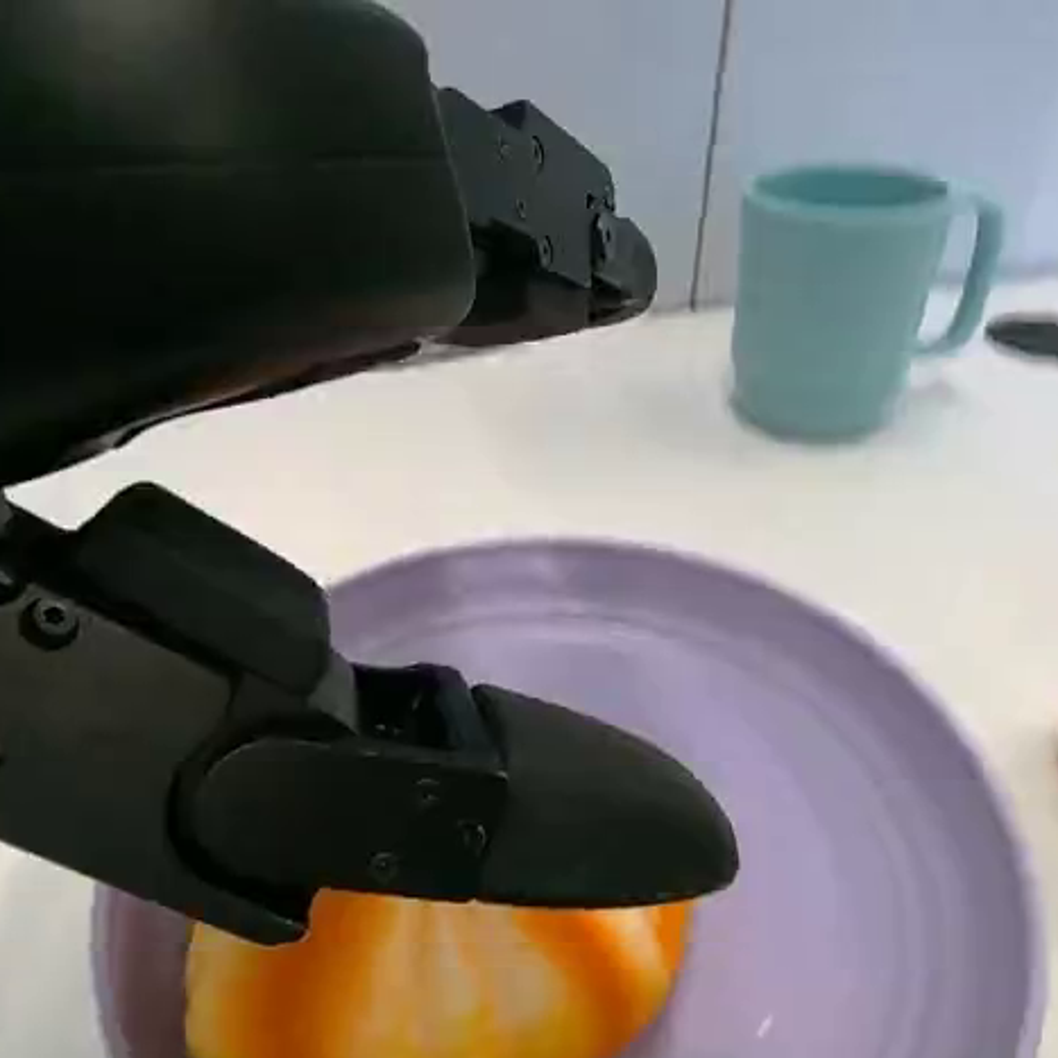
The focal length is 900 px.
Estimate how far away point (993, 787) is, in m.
0.195
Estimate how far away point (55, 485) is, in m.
0.366
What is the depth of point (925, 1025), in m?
0.173
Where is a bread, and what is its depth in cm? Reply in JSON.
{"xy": [433, 997], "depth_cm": 15.1}
